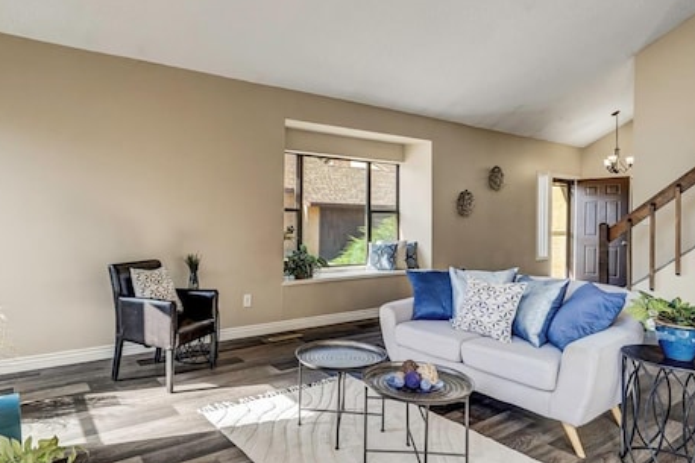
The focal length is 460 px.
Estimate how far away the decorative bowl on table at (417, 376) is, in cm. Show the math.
Edge pixels: (385, 378), (443, 386)
True size ≈ 27.8 cm
Apparent size = √((443 - 385)² + (386 - 378)²) = 59 px
Depth = focal length × true size / apparent size = 460 × 27.8 / 59 = 216.7 cm
